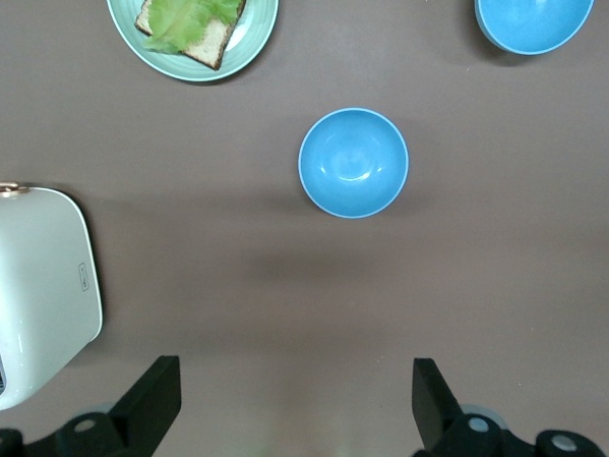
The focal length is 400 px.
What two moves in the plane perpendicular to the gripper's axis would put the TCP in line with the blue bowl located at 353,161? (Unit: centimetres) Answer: You'd move 4.8 cm right and 10.4 cm up.
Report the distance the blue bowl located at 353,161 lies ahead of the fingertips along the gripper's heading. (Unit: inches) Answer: The blue bowl located at 353,161: 14.2 in.
